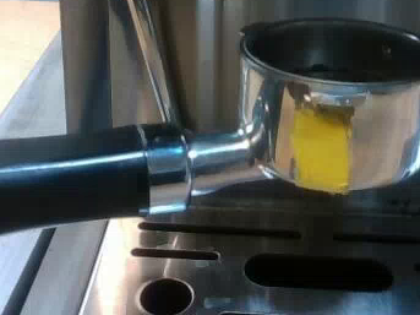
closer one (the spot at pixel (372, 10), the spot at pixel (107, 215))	the spot at pixel (107, 215)
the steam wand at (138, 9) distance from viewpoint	11.0 inches
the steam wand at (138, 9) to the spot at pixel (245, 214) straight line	3.9 inches
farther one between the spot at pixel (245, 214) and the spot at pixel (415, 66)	the spot at pixel (245, 214)
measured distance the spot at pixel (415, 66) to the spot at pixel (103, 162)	4.0 inches
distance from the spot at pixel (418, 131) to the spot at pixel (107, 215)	3.7 inches
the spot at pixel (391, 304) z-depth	10.8 inches
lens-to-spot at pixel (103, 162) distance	8.3 inches
